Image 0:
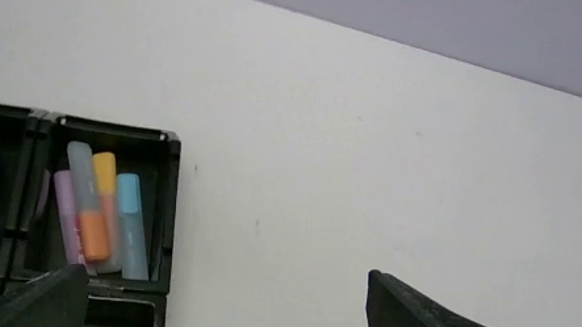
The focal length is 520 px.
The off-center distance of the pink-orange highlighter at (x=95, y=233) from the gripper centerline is 126mm left.
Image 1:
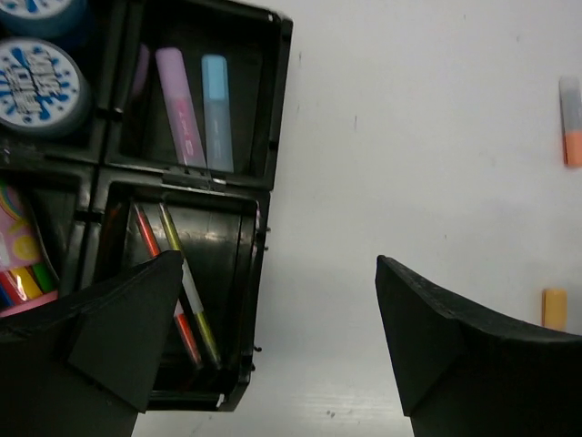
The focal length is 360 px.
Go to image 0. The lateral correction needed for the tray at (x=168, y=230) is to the left.
